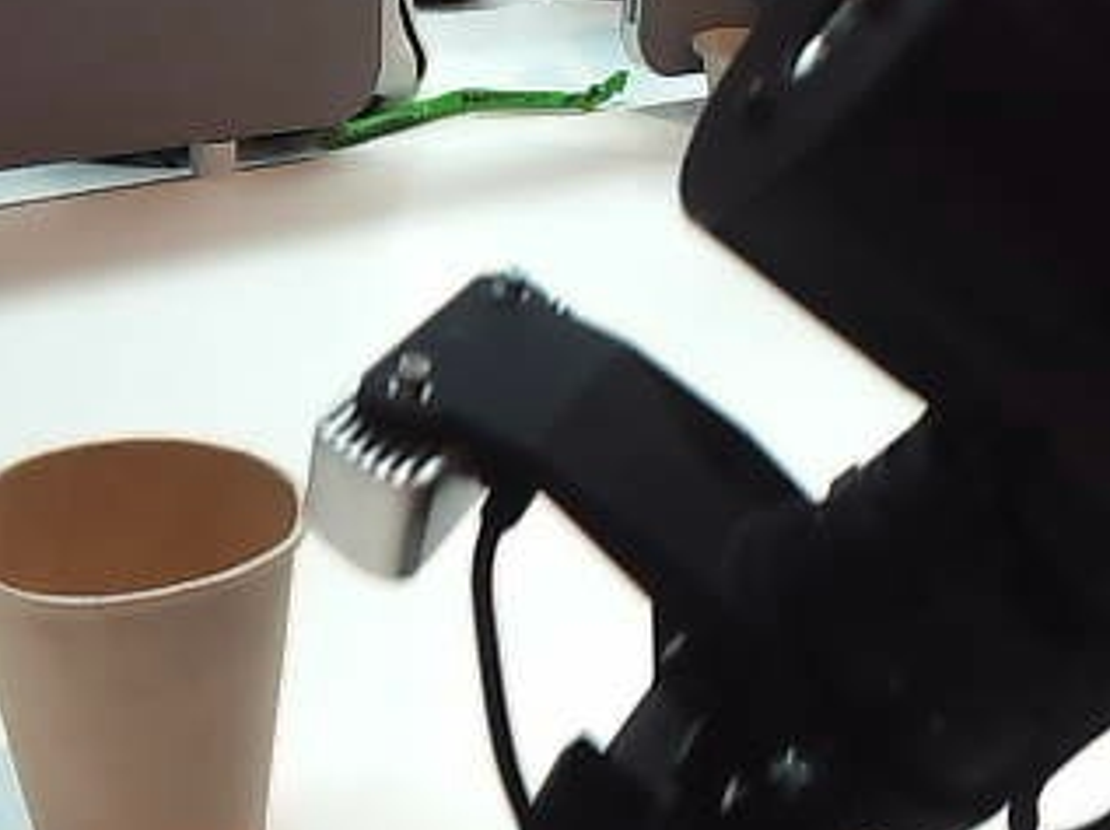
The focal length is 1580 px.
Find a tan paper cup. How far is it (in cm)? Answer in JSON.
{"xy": [124, 565], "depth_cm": 39.0}
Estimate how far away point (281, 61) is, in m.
0.837
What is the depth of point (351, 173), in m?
0.875
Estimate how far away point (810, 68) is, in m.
0.202
